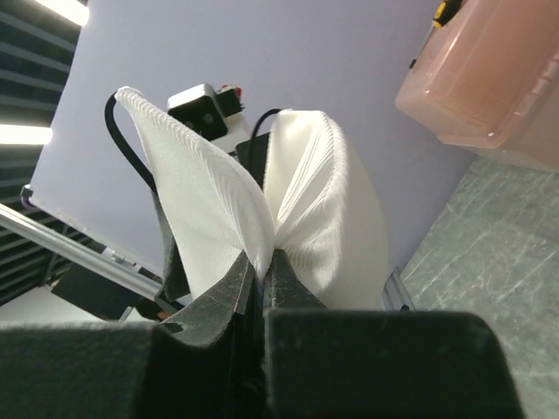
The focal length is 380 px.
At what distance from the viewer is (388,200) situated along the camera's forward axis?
78.9 centimetres

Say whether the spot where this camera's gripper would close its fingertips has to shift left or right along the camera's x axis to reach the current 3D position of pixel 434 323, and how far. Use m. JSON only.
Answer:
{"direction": "right", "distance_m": 0.019}

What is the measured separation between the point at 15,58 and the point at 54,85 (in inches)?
16.47

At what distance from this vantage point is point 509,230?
527mm

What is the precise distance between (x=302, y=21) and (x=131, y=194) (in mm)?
535

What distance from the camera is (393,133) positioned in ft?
2.475

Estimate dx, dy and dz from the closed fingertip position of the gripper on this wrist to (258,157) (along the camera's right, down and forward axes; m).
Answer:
(-0.012, -0.060, 0.155)

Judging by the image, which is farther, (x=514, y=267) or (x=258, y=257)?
(x=514, y=267)

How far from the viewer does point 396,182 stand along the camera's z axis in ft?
2.549

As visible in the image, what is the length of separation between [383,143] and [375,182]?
0.268 feet

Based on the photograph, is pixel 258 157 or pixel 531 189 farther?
pixel 531 189

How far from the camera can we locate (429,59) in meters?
0.495

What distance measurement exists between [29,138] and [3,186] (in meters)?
0.481

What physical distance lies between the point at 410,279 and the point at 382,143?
27.8cm

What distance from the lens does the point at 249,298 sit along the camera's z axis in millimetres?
90

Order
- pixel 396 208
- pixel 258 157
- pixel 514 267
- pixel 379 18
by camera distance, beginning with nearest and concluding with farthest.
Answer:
pixel 258 157
pixel 514 267
pixel 379 18
pixel 396 208

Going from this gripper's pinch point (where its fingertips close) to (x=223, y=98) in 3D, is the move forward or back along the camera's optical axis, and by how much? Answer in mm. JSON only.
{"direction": "forward", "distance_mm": 168}

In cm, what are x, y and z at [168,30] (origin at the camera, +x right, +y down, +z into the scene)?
(-22.9, -36.8, 77.2)

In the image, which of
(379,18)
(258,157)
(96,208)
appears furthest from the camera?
(96,208)

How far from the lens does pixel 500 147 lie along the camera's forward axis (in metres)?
0.444

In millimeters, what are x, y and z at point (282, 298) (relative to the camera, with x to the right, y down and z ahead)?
(1, 21, 90)

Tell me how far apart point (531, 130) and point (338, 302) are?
417 mm

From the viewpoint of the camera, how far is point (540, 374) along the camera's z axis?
0.372 meters

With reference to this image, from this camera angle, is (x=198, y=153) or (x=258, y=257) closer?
(x=258, y=257)

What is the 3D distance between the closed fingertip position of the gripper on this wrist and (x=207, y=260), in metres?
0.029

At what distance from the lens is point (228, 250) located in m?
0.149

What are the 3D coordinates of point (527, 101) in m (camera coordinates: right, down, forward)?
(0.277, -0.121, 0.418)
